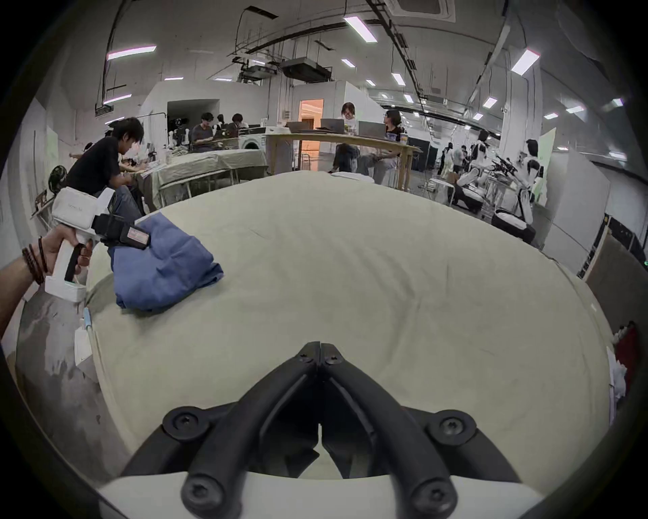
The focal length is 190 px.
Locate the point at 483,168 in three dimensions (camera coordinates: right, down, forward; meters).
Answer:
(2.694, -1.541, 2.273)

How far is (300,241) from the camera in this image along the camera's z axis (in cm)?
38.8

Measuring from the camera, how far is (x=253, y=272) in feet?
0.963

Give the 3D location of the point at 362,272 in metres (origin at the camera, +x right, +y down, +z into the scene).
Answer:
(0.066, 0.021, 0.319)

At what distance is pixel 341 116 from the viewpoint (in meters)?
2.243

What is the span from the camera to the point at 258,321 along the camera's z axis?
0.220 m

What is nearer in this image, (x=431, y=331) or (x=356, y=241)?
(x=431, y=331)

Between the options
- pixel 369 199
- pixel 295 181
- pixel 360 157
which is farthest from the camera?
pixel 360 157

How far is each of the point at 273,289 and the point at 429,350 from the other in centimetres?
22.6

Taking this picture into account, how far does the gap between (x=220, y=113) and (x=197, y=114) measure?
1013 millimetres

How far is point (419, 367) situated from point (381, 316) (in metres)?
0.084

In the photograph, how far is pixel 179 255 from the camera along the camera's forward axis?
225 millimetres

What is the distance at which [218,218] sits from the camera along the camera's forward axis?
1.504 ft

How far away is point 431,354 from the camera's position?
0.193 meters

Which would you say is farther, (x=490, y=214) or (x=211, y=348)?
(x=490, y=214)

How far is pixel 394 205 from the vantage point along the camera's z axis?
668mm

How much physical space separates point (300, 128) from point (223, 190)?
191.7 centimetres

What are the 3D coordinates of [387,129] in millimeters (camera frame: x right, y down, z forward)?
(776, -1580, 1908)

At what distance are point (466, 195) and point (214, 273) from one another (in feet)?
12.003

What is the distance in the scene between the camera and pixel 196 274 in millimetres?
236

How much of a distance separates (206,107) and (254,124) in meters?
1.962

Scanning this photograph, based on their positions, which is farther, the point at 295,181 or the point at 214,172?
the point at 214,172

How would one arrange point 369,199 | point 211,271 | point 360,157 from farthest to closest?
point 360,157 > point 369,199 > point 211,271
